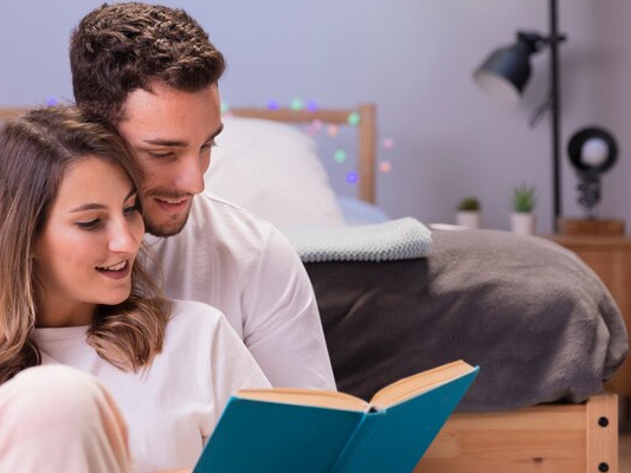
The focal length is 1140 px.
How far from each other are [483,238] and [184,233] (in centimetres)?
66

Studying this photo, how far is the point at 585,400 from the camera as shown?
1.93 metres

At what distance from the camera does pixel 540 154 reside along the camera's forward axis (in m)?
3.78

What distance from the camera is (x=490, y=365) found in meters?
1.91

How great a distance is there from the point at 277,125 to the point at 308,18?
1.94 feet

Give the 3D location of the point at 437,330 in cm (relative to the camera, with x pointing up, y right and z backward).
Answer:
(-16, 20, -190)

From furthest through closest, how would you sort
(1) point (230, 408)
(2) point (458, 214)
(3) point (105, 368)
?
(2) point (458, 214)
(3) point (105, 368)
(1) point (230, 408)

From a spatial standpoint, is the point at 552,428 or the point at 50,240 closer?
the point at 50,240

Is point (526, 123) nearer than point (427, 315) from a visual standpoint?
No

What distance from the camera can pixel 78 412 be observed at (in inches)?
38.0

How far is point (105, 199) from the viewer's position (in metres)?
1.34

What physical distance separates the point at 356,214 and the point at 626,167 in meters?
1.22

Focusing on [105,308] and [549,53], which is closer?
[105,308]

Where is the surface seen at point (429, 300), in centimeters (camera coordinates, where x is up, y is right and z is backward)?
(-11, 19, -191)

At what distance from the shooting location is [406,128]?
12.2 feet

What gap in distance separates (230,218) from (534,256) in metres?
0.63

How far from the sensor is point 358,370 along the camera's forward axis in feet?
6.20

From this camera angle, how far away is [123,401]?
51.7 inches

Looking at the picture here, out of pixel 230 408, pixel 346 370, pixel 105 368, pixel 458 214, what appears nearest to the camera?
pixel 230 408

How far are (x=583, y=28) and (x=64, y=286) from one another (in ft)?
9.21

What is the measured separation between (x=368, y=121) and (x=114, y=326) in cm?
228

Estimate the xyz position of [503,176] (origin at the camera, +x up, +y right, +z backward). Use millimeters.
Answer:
(197, 621, -3771)

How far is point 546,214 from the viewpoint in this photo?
380cm
